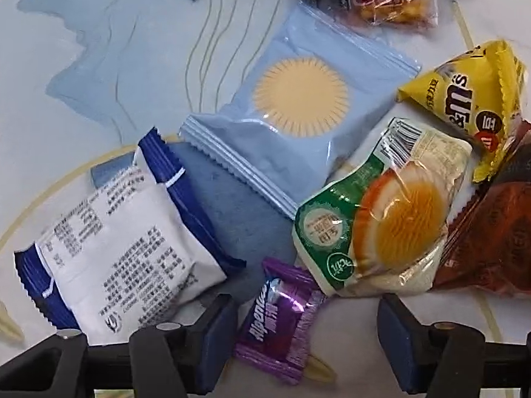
The width across the small purple wrapper near (273, 335) works out to 0.9 in.
The picture puts the small purple wrapper near (273, 335) at a depth of 6.2 in.
